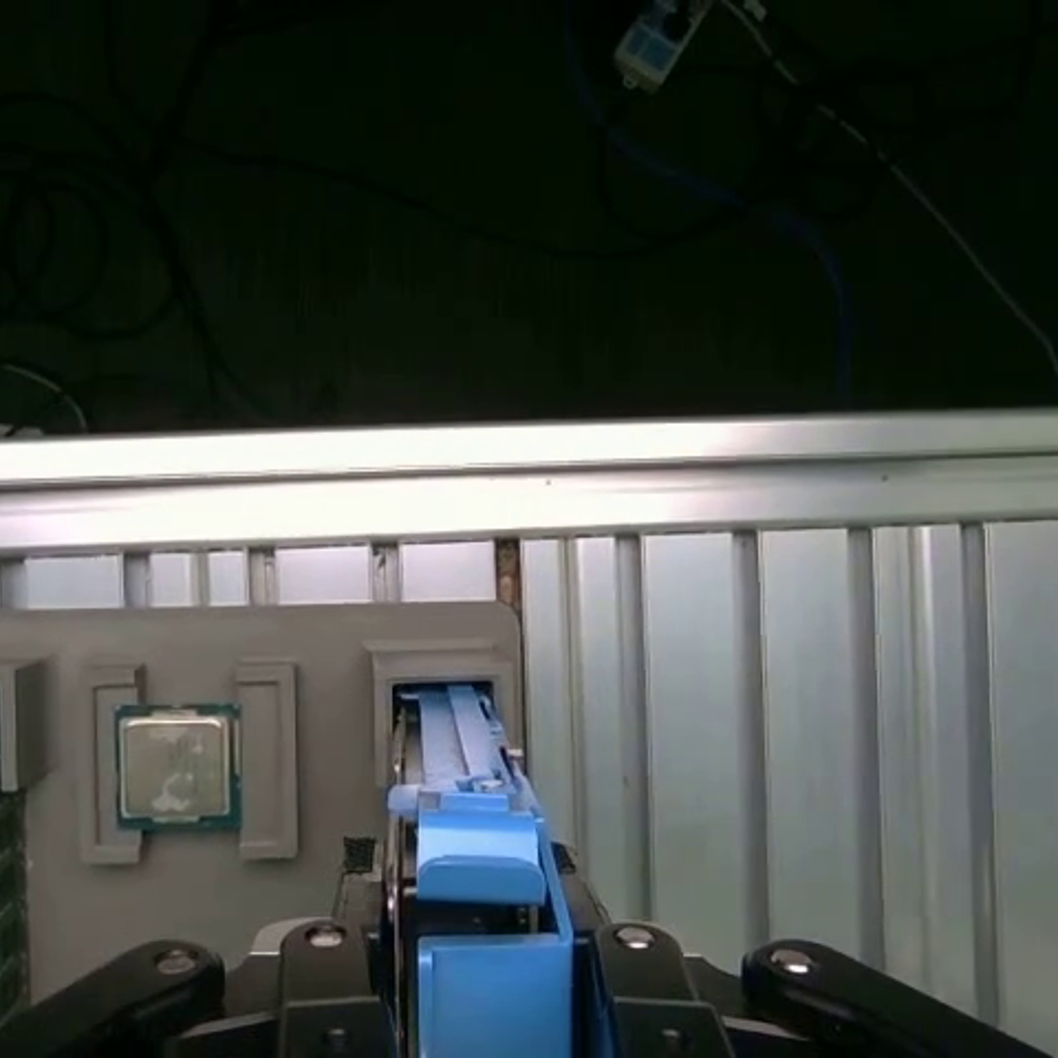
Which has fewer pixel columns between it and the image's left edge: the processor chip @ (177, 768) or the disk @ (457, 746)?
the processor chip
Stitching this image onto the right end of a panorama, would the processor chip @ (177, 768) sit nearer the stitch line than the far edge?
yes
